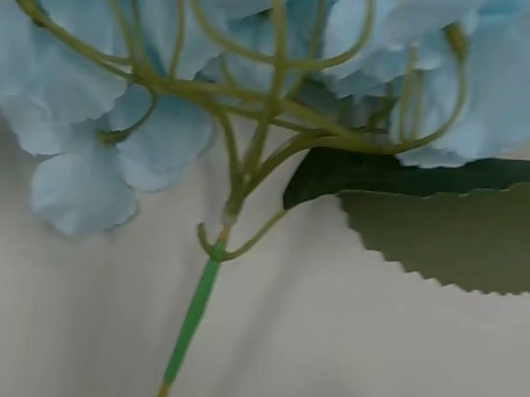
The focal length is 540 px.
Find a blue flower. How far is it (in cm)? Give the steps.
Pixel: (88, 176)
Edge pixels: (34, 175), (210, 126)
Size in pixels = sqrt((210 - 34)^2 + (175 - 126)^2) = 183 px
True size ≈ 5.7 cm
Depth = focal length * true size / size in pixels = 540 * 5.7 / 183 = 16.8 cm
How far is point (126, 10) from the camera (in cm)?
12.6
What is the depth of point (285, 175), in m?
0.169
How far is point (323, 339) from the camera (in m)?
0.175
